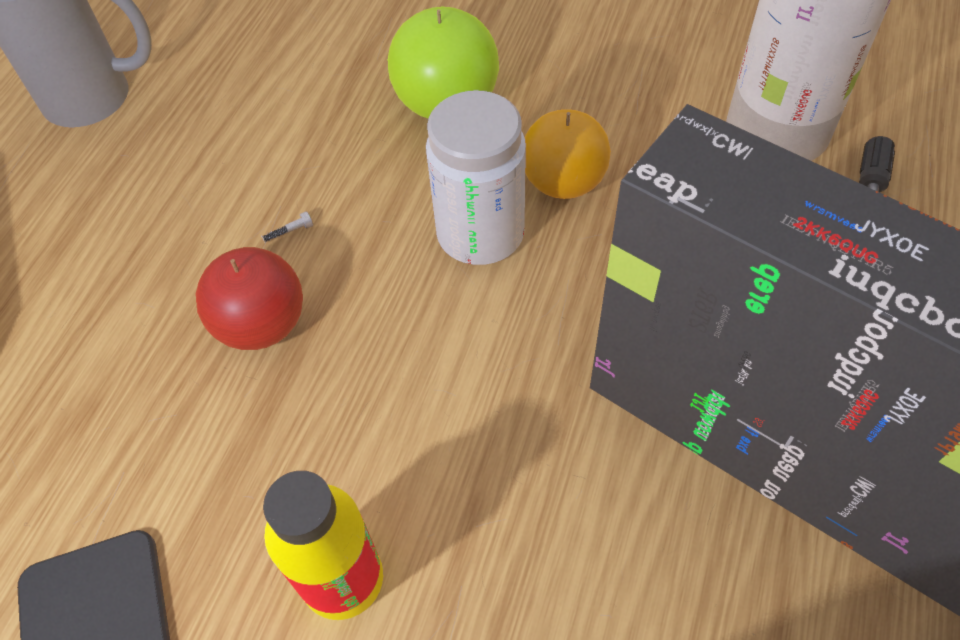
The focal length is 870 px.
the jar located at (477, 176) further from lens than point (638, 316)
A) Yes
B) No
=> A
For this image, determine the depth of the bottle located at (321, 545).
A) 39.1 cm
B) 26.7 cm
=> A
Quick one: depth of point (374, 199)?
A) 62.5 cm
B) 219.1 cm
C) 117.0 cm
=> A
Q: distance between the bolt located at (290, 227) and point (61, 593)?
A) 13.0 cm
B) 55.1 cm
C) 6.3 cm
D) 26.7 cm
=> D
Could you work out the distance between point (374, 199) and point (643, 492)?
A) 64.4 cm
B) 42.5 cm
C) 28.0 cm
=> C
How far is point (437, 23) from where the picture was taken?
A) 35.9 cm
B) 61.0 cm
=> B
